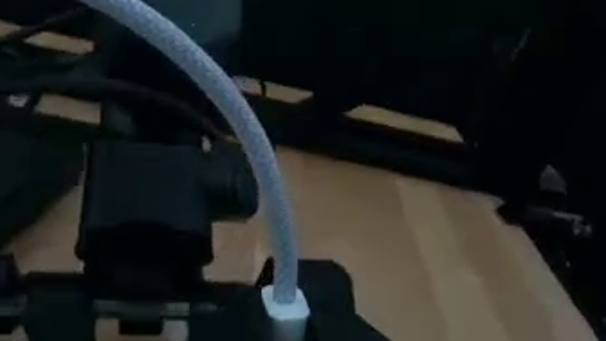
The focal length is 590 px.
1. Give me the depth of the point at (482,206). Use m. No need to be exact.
I'd estimate 0.57 meters.
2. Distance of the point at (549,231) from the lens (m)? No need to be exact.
Looks like 0.61 meters.
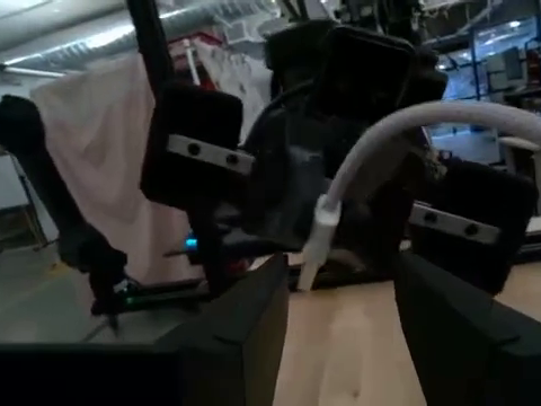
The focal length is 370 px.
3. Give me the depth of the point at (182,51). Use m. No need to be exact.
I'd estimate 2.07 meters.
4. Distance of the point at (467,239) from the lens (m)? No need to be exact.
Looks like 0.17 meters.
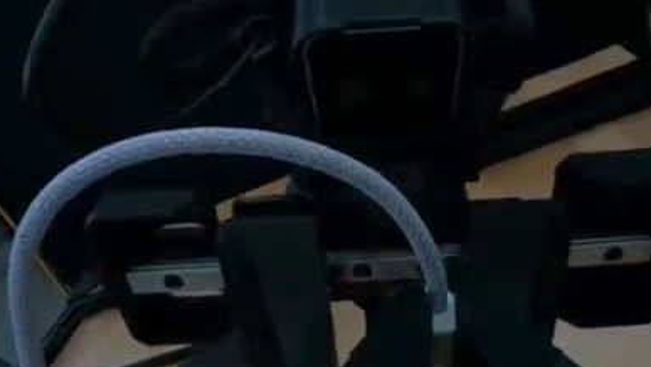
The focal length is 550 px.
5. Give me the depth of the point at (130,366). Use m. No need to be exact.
I'd estimate 0.52 meters.
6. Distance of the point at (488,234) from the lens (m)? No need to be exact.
Looks like 0.15 meters.
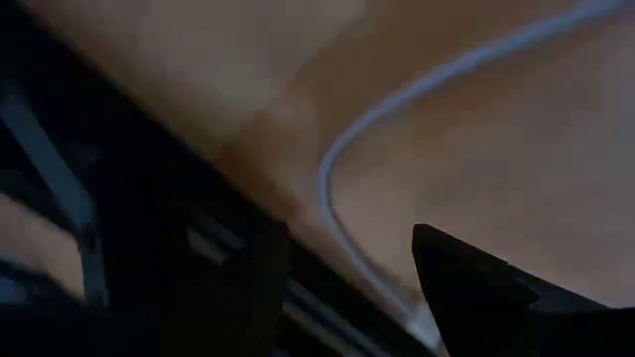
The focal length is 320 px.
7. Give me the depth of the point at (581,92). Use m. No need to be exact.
I'd estimate 0.10 meters.
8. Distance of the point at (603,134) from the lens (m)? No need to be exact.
Looks like 0.10 meters.
